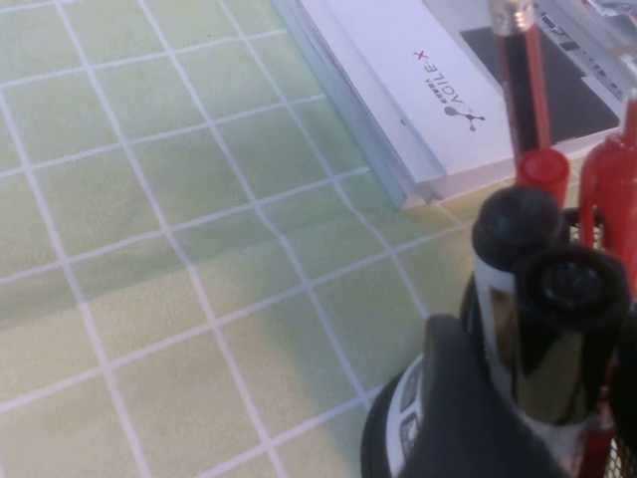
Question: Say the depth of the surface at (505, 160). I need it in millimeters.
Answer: Measured from the camera, the surface at (505, 160) is 261 millimeters away.

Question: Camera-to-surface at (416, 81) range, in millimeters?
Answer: The camera's distance to the surface at (416, 81) comes out to 277 millimeters.

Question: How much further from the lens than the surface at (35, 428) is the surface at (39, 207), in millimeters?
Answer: The surface at (39, 207) is more remote from the camera than the surface at (35, 428) by 42 millimeters.

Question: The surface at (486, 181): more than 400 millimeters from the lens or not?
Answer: no

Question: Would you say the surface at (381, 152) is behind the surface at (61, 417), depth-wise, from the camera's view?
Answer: yes

